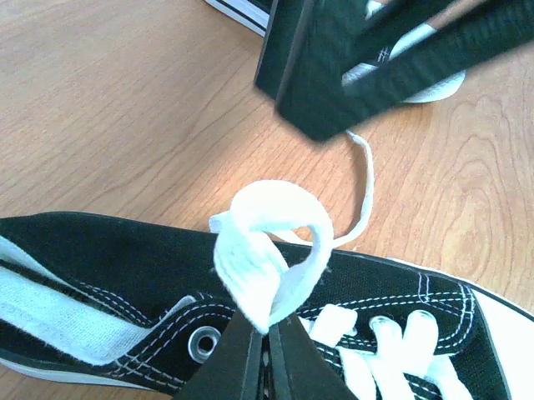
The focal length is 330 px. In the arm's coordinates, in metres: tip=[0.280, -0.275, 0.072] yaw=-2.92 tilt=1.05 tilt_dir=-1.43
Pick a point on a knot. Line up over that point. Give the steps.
Knot: at (268, 289)
Where the gripper would land: (266, 319)
Gap right in the image ≈ -0.003 m
Gap up in the image ≈ -0.001 m
Image right, in the arm's axes = (cos(yaw), sin(yaw)) = (cos(-2.92), sin(-2.92)) = (-0.976, -0.220)
Image up, in the arm's axes = (-sin(yaw), cos(yaw)) = (0.220, -0.976)
Move = gap right · image right + gap up · image up = -0.003 · (-0.976, -0.220) + (-0.001) · (0.220, -0.976) = (0.003, 0.002) m
Target = tip + move = (0.280, -0.275) + (0.003, 0.002) = (0.283, -0.273) m
Length of the move = √(0.003² + 0.002²) = 0.004 m
Lined up before the move (within 0.02 m)? 0.004 < 0.02, so yes
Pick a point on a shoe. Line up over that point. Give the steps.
Shoe: at (251, 12)
Where the gripper would land: (266, 319)
Gap right in the image ≈ -0.008 m
Gap up in the image ≈ 0.265 m
Image right, in the arm's axes = (cos(yaw), sin(yaw)) = (cos(-2.92), sin(-2.92)) = (-0.976, -0.220)
Image up, in the arm's axes = (-sin(yaw), cos(yaw)) = (0.220, -0.976)
Move = gap right · image right + gap up · image up = -0.008 · (-0.976, -0.220) + 0.265 · (0.220, -0.976) = (0.066, -0.257) m
Target = tip + move = (0.280, -0.275) + (0.066, -0.257) = (0.346, -0.532) m
Length of the move = √(0.066² + (-0.257)²) = 0.265 m
Lined up before the move (within 0.02 m)? 0.265 ≥ 0.02, so no
